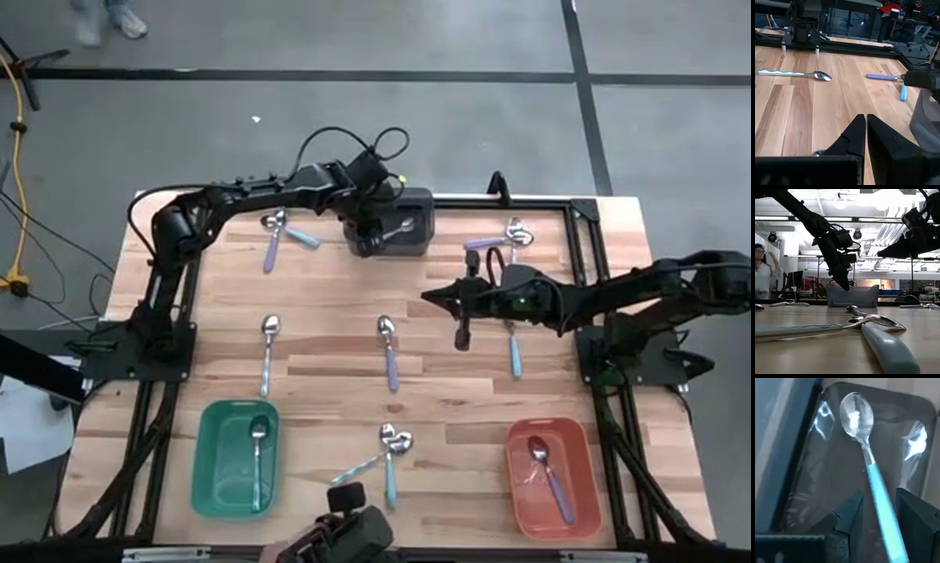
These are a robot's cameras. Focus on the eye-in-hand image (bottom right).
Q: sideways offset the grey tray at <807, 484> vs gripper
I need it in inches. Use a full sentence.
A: To be in line with the grey tray at <807, 484>, the fingertips should slide 2.6 in left.
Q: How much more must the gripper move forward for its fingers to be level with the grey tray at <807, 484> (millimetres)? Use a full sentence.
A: The fingertips would come level with the grey tray at <807, 484> after a forward move of 56 mm.
